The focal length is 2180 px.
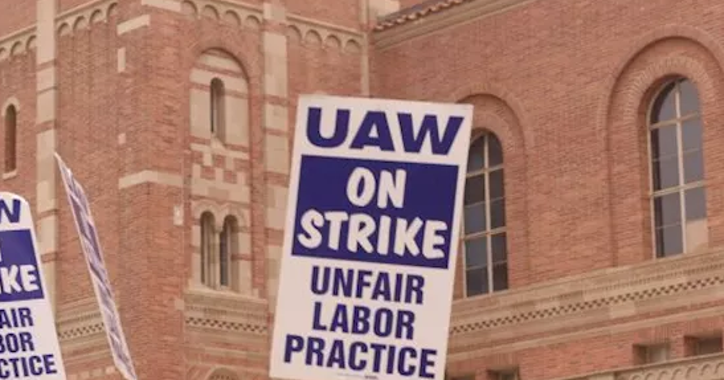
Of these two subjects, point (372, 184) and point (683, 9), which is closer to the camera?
point (372, 184)

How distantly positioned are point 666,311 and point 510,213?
391 centimetres

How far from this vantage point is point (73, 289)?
116 ft

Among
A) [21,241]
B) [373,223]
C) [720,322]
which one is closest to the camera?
[373,223]

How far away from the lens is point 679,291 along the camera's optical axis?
3192cm

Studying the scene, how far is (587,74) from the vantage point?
3424 cm

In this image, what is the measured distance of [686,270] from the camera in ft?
105

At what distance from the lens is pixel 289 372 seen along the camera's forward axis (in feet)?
21.3

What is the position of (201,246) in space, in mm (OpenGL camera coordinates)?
(-2553, -906, -34712)

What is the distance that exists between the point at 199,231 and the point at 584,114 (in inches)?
248

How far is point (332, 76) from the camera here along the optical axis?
36.9m

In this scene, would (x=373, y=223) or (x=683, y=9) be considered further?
(x=683, y=9)

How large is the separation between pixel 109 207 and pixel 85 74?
2.40 m

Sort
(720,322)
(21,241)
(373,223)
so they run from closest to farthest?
(373,223)
(21,241)
(720,322)

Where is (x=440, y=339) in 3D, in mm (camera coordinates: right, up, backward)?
(225, -432, -6308)

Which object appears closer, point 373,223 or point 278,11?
point 373,223

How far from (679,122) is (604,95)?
1.38 meters

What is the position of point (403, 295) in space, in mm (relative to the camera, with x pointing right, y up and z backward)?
(121, -313, -6451)

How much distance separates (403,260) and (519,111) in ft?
94.6

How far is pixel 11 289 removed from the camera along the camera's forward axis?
976cm

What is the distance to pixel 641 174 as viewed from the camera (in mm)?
33221

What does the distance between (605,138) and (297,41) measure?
19.0 feet

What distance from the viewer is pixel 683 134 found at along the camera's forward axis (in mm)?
32970
